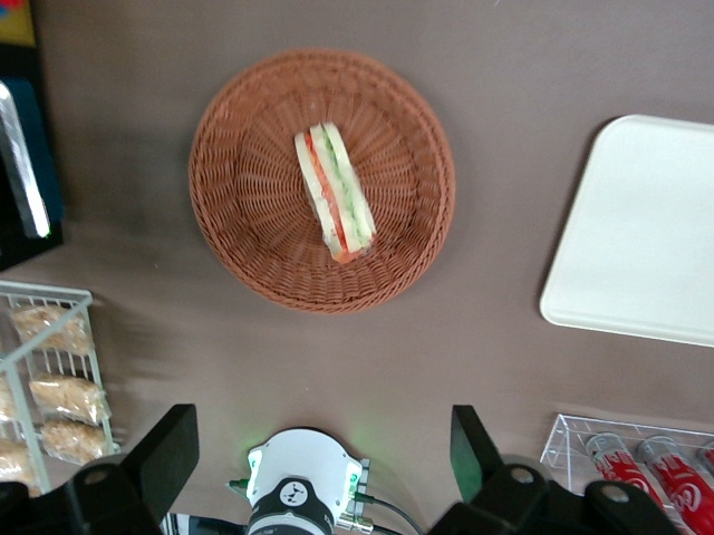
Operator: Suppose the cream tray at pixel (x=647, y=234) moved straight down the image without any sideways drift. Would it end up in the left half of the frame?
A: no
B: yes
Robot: A
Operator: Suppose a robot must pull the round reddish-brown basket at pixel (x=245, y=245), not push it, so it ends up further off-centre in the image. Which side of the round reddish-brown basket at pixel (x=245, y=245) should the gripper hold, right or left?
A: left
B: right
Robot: A
